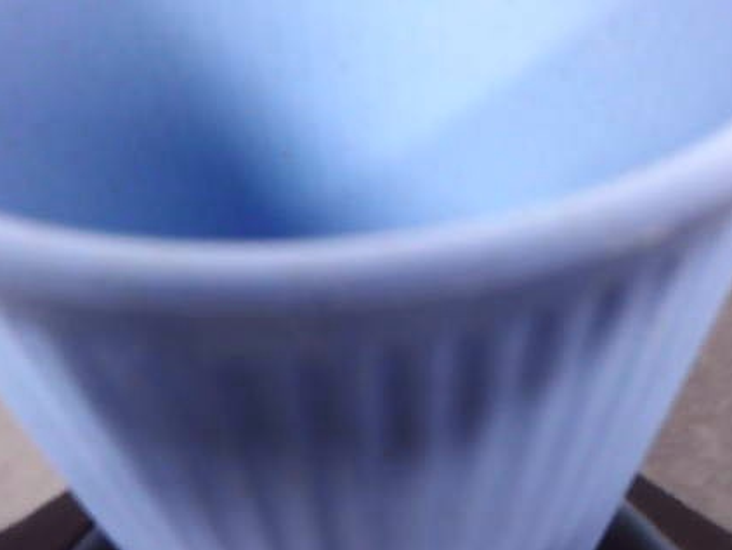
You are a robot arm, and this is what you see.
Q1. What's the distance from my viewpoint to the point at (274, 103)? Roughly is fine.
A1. Roughly 12 centimeters from the viewpoint.

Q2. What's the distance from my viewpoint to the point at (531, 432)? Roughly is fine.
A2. Roughly 6 centimeters from the viewpoint.

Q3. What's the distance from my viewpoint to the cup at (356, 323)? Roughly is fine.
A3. Roughly 5 centimeters from the viewpoint.

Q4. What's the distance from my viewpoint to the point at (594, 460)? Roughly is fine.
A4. Roughly 7 centimeters from the viewpoint.

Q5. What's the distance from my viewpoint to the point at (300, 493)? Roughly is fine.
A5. Roughly 6 centimeters from the viewpoint.

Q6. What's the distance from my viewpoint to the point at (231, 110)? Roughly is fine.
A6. Roughly 12 centimeters from the viewpoint.

